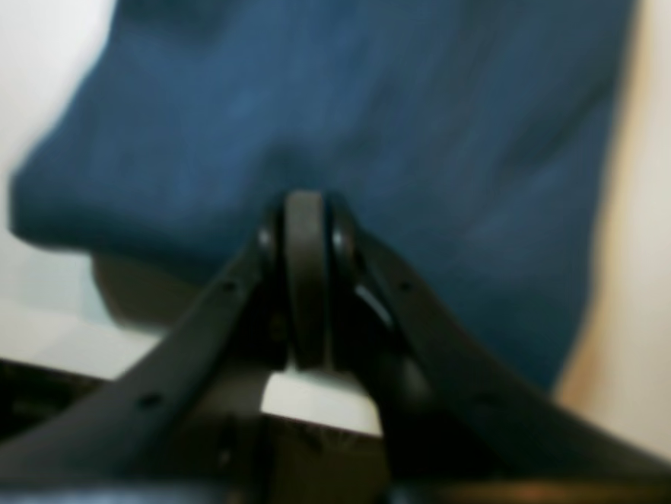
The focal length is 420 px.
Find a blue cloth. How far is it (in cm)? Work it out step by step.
Position in the image: (408, 94)
Edge pixels: (105, 47), (598, 187)
Size in the image = sqrt((598 - 105)^2 + (187 - 47)^2) = 512 px
Real size: about 20.4 cm
Distance from the camera = focal length * real size / size in the image = 420 * 20.4 / 512 = 16.7 cm
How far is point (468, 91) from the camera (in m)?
0.164
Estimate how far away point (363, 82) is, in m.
0.165
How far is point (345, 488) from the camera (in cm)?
15.2
